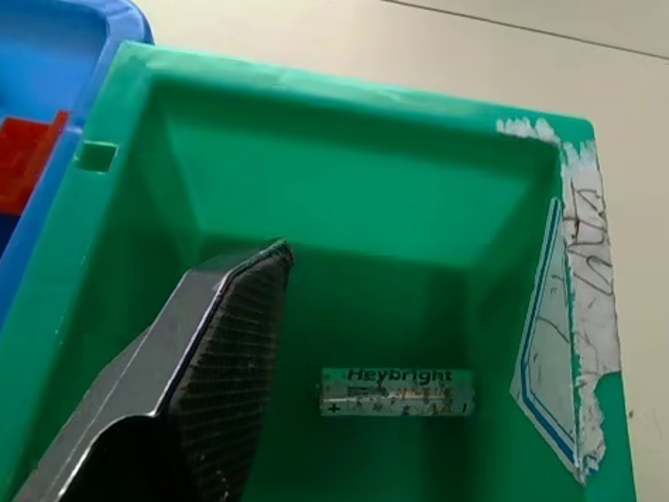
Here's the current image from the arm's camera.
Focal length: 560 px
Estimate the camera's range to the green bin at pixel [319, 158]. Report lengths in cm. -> 15.5 cm
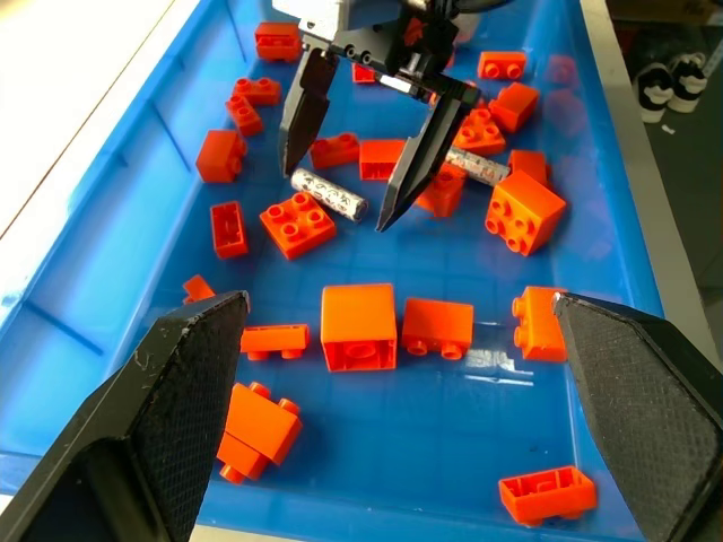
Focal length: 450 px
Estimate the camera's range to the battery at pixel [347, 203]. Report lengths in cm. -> 23.3 cm
